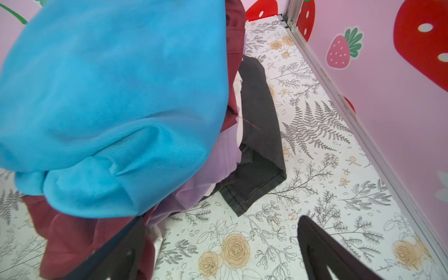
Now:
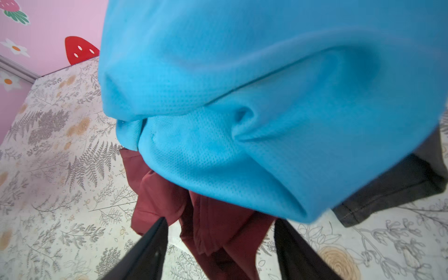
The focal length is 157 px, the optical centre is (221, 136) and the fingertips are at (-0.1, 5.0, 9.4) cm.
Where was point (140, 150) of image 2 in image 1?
[45, 194]
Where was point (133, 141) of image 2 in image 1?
[37, 187]
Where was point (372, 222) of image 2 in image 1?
[254, 208]
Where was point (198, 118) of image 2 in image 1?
[90, 163]
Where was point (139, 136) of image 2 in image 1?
[42, 181]
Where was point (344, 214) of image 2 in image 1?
[236, 207]
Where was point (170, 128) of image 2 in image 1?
[70, 173]
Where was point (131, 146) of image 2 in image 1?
[34, 191]
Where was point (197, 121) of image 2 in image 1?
[89, 165]
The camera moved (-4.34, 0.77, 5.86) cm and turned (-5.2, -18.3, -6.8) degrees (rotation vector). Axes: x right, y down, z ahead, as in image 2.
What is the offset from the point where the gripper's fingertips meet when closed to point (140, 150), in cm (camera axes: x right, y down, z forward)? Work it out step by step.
Match in image 1: (45, 194)
Lens distortion: small, but non-square pixels can throw off triangulation
Depth ≈ 11.8 cm
Right of the camera = (x − centre x) × depth ÷ focal length = (140 − 221) × 11.8 ÷ 157 = -6.1 cm
Down from the camera = (y − centre y) × depth ÷ focal length = (150 − 136) × 11.8 ÷ 157 = 1.1 cm
Offset = (right, down, depth) − fingertips = (-6.1, 1.1, 11.8) − (-0.1, 5.0, 9.4) = (-6.0, -3.9, 2.4) cm
Between the fingers? no
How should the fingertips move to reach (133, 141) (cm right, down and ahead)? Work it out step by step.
Match in image 1: (37, 187)
Lens distortion: small
With the camera's turn undone = (37, 187) rotated by (5.2, 18.3, 6.8) degrees = (125, 147)
Disparity in x = 125 − 133 = -8 px, too small to triangulate
Depth ≈ 12.5 cm
Right of the camera = (x − centre x) × depth ÷ focal length = (133 − 221) × 12.5 ÷ 157 = -7.0 cm
Down from the camera = (y − centre y) × depth ÷ focal length = (141 − 136) × 12.5 ÷ 157 = 0.4 cm
Offset = (right, down, depth) − fingertips = (-7.0, 0.4, 12.5) − (-0.1, 5.0, 9.4) = (-6.9, -4.6, 3.1) cm
Between the fingers? no
